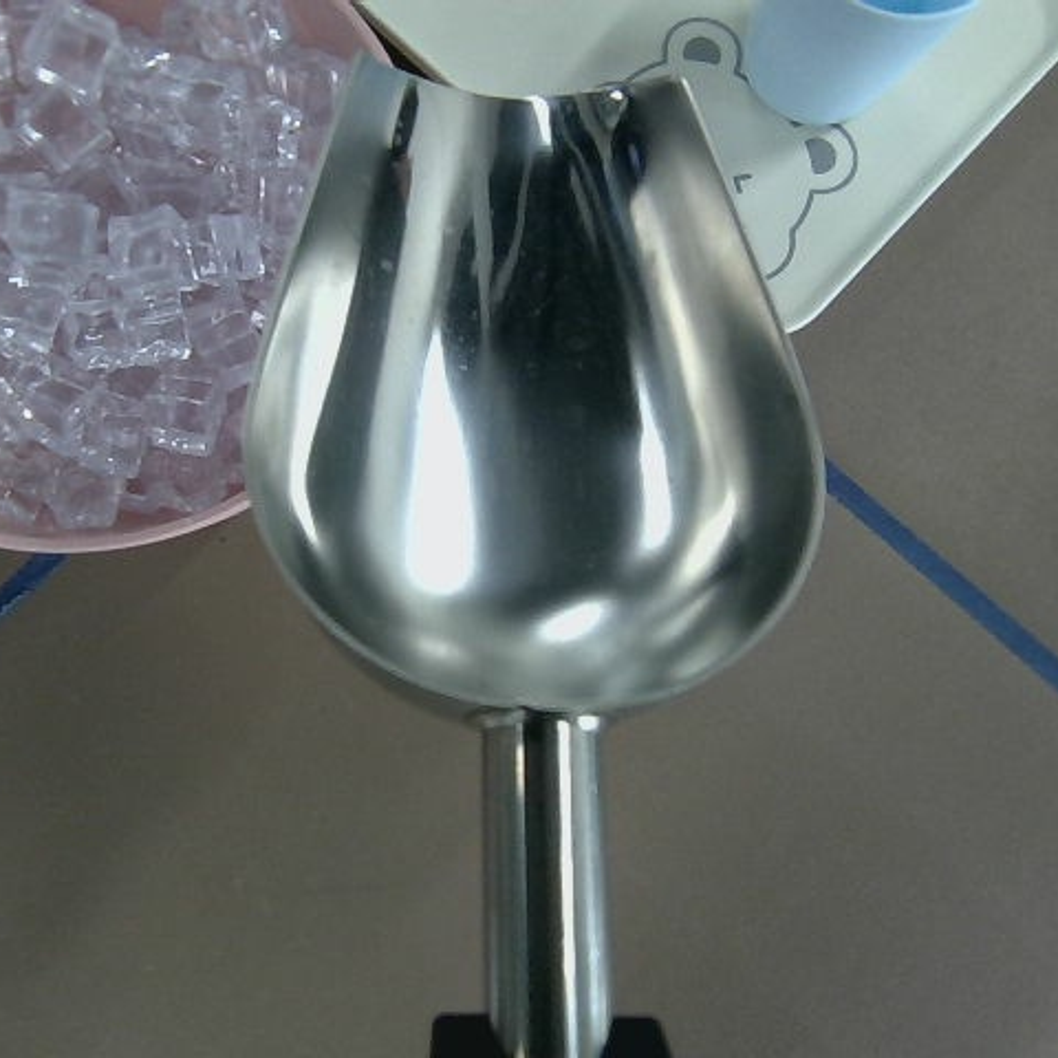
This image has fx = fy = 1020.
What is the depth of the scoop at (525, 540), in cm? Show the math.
True span: about 9.2 cm
Edge pixels: (321, 620), (814, 428)
Span in pixels = sqrt((814 - 321)^2 + (620 - 428)^2) = 529 px
Depth = focal length * true span / span in pixels = 1020 * 9.2 / 529 = 17.7 cm
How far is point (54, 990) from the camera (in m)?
0.353
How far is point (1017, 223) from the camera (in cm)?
40.5
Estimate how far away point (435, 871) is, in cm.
36.4
